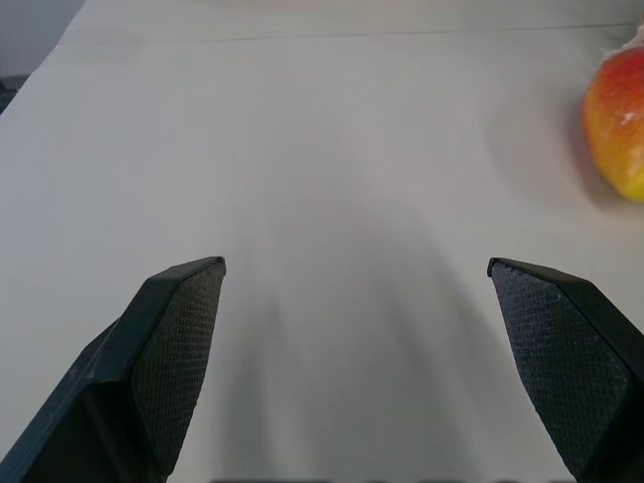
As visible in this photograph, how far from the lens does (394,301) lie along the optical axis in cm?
15.9

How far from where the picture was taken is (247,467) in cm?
12.1

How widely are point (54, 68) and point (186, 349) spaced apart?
1.011 feet

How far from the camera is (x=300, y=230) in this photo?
18.3 centimetres

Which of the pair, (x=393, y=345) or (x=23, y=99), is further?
(x=23, y=99)

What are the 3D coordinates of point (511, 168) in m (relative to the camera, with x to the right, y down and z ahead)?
(0.101, -0.040, 0.211)

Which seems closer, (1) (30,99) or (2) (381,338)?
(2) (381,338)

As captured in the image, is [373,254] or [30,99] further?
[30,99]

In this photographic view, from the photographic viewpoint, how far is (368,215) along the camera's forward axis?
0.620ft

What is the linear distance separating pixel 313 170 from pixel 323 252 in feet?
0.178

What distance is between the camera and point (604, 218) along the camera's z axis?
0.621ft

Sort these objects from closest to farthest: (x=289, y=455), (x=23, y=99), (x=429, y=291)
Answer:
(x=289, y=455), (x=429, y=291), (x=23, y=99)

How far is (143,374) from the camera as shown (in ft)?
0.198

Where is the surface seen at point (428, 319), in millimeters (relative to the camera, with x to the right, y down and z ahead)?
(41, 30, 153)

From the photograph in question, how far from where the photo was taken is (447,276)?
167 millimetres

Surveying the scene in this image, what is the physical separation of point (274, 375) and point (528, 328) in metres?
0.086

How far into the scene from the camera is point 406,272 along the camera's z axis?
16.8 centimetres

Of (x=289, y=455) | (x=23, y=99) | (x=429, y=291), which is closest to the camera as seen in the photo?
(x=289, y=455)

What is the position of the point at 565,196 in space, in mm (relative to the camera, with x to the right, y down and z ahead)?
(123, -23, 199)

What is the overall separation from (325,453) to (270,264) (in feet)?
0.251

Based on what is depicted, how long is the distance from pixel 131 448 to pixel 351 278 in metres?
0.114

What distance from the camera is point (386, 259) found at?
17.2 cm

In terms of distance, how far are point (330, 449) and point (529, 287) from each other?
8.0cm
